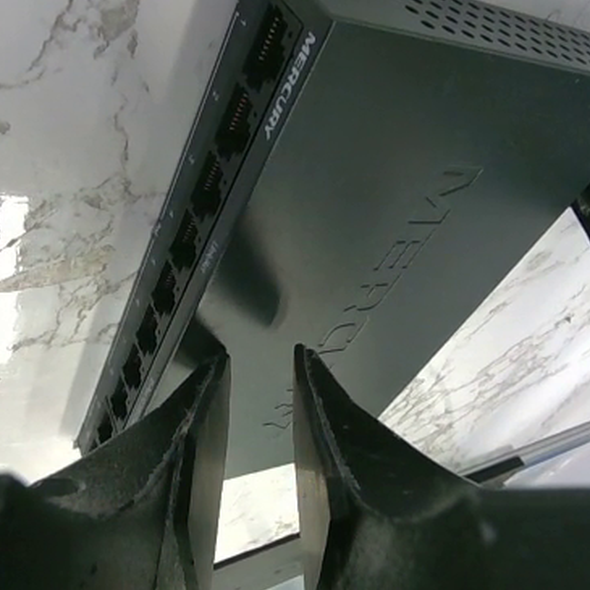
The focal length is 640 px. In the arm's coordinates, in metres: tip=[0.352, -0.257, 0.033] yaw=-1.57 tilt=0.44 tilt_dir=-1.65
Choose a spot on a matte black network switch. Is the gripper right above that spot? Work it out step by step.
Matte black network switch: at (396, 133)
Going straight down, the gripper lands at: (246, 348)
Offset right in the image ≈ 0.031 m
Offset up in the image ≈ 0.056 m
Image right, in the arm's axes = (cos(yaw), sin(yaw)) = (cos(-1.57), sin(-1.57)) = (0.001, -1.000)
Image up, in the arm's axes = (-sin(yaw), cos(yaw)) = (1.000, 0.001)
Move = offset right · image right + offset up · image up = 0.031 · (0.001, -1.000) + 0.056 · (1.000, 0.001) = (0.056, -0.031) m
New position = tip + move = (0.352, -0.257) + (0.056, -0.031) = (0.408, -0.288) m
Length of the move = √(0.056² + (-0.031)²) = 0.064 m
Lined up (within 0.02 m)? 0.064 ≥ 0.02, so no
